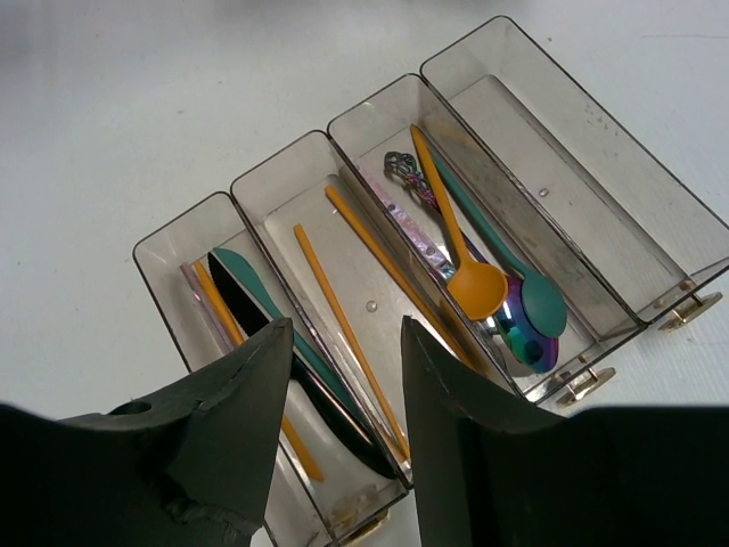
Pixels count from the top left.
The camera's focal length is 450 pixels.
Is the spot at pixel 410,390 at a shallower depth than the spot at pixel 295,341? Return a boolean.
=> True
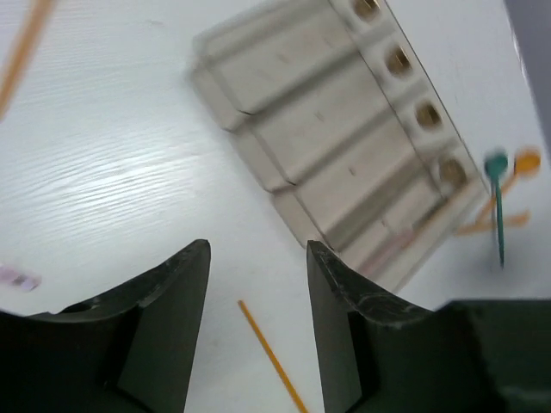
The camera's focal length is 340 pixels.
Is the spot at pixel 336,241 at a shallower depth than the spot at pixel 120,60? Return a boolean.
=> False
